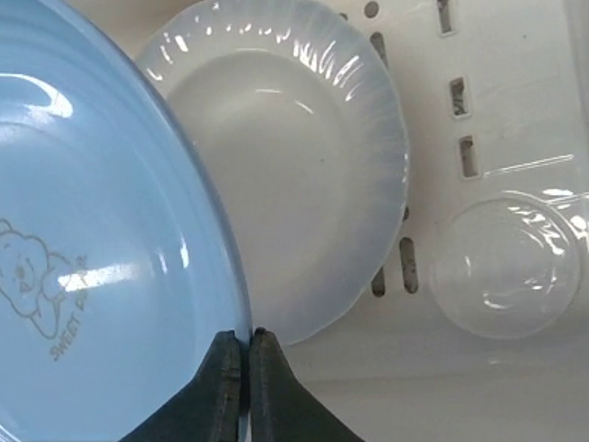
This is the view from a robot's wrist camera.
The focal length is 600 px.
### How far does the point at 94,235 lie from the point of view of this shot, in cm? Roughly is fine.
18

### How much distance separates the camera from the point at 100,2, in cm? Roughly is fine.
36

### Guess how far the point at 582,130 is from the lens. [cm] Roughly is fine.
29

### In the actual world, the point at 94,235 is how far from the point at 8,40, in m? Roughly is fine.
0.06

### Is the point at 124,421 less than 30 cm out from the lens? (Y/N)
Y

